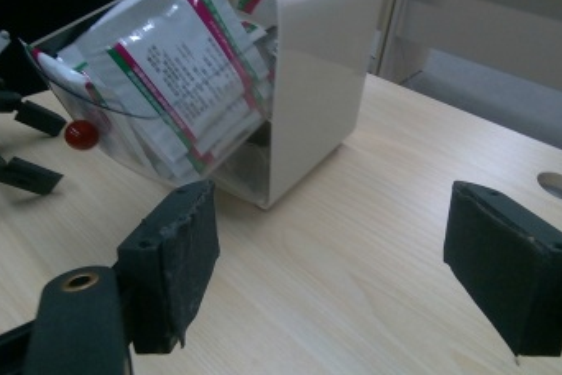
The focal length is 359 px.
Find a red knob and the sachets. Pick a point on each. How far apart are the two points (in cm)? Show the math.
Red knob: pixel (83, 132), depth ~ 19.6 cm
Sachets: pixel (189, 79), depth ~ 17.8 cm
Offset across the image ~ 6.9 cm
Depth offset = 19.6 - 17.8 = 1.8 cm
Total distance = sqrt(offset across the image**2 + depth offset**2) = sqrt(6.9**2 + 1.8**2) = 7.1 cm
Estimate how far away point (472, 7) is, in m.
1.356
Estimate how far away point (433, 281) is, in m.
0.279
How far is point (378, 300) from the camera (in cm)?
26.3
